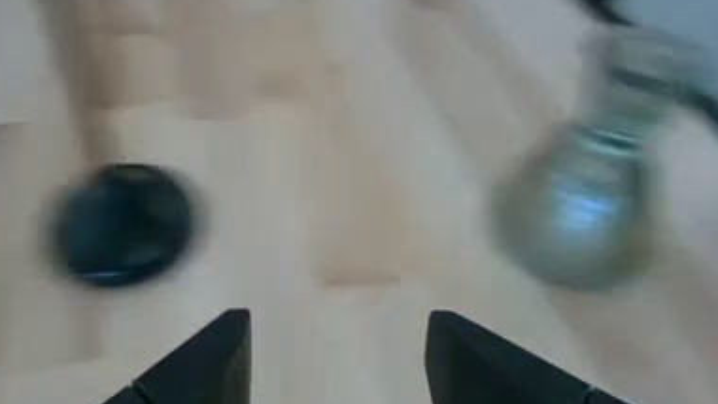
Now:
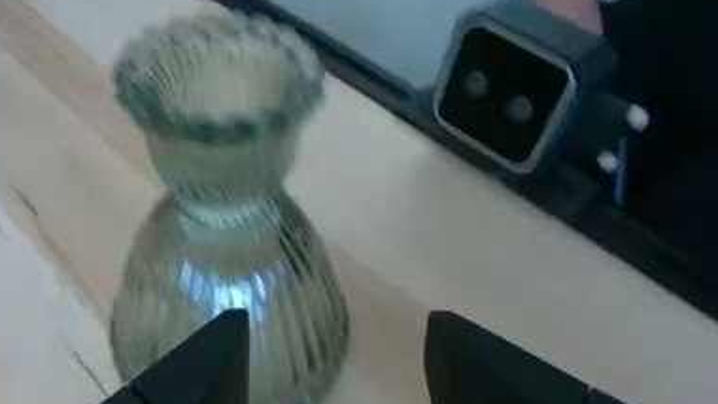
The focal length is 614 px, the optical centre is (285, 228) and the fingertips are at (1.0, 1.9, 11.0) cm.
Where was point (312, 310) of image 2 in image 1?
[632, 236]
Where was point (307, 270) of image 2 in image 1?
[644, 207]
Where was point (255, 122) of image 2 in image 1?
[668, 83]
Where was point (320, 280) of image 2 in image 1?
[644, 222]
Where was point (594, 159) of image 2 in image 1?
out of view
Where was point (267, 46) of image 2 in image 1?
[678, 52]
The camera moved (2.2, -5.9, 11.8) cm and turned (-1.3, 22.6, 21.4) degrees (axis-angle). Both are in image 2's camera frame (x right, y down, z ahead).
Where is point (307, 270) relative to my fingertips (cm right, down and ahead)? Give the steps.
Same point in image 1: (644, 207)
Lens distortion: small
Corrected for the turn = (644, 207) rotated by (1.3, -22.6, -21.4) degrees = (344, 124)
Disparity in y = 124 - 270 = -146 px
Pixels from centre = 124 - 228 = -104 px
Depth = (focal length * move down - pixels from centre * move ahead) / disparity = (614 * (-5.9) - (-104) * 11.8) / (-146) = (-3622.6 - (-1227.2)) / (-146) = -2395.4 / (-146) = 16.4 cm
Right of the camera = (x - centre x) * depth / focal length = (307 - 285) * 16.4 / 614 = 0.6 cm
Down from the camera = (y - centre y) * depth / focal length = (270 - 228) * 16.4 / 614 = 1.1 cm
From the fingertips = (right, down, depth) - fingertips = (0.6, 1.1, 16.4) - (1.0, 1.9, 11.0) = (-0.4, -0.8, 5.4) cm
Between the fingers? no
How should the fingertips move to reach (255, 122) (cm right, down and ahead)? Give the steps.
Same point in image 1: (668, 83)
Lens distortion: too large to triangulate
Depth by eye: about 10.6 cm
Right of the camera = (x - centre x) * depth / focal length = (255 - 285) * 10.6 / 614 = -0.5 cm
Down from the camera = (y - centre y) * depth / focal length = (122 - 228) * 10.6 / 614 = -1.8 cm
From the fingertips = (right, down, depth) - fingertips = (-0.5, -1.8, 10.6) - (1.0, 1.9, 11.0) = (-1.5, -3.7, -0.4) cm
Between the fingers? no
